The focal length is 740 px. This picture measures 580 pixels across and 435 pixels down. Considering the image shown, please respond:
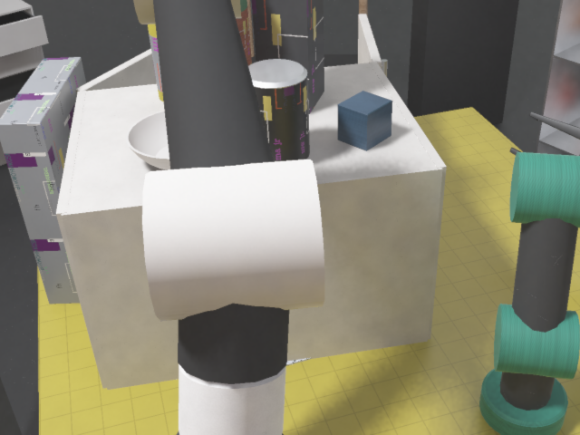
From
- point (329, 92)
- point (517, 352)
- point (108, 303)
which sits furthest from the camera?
point (329, 92)

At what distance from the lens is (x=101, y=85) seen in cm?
109.3

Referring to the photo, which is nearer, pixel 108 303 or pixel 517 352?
pixel 517 352

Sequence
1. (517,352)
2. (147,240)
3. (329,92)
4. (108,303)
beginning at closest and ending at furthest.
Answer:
1. (147,240)
2. (517,352)
3. (108,303)
4. (329,92)

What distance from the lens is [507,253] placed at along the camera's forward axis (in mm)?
1151

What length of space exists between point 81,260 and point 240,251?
0.523 meters

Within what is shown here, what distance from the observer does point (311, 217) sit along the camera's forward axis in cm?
36.0

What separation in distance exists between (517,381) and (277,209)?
0.575 metres

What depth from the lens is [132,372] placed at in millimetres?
943

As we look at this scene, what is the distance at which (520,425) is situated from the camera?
2.748 ft

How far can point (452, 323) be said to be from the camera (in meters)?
1.026

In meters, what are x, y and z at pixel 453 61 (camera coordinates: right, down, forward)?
(0.619, -0.592, 2.778)

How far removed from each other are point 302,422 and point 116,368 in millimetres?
244

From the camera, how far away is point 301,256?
0.361 m

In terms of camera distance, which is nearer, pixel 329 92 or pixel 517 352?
pixel 517 352

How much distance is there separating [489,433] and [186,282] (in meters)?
0.625

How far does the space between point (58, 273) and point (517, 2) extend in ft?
7.250

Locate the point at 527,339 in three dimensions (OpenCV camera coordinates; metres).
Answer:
(0.258, 0.132, 0.793)

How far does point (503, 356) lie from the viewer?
801 mm

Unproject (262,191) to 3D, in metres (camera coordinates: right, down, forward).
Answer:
(-0.014, -0.013, 0.366)

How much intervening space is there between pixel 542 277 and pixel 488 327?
25.3 cm

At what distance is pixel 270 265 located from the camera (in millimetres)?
361
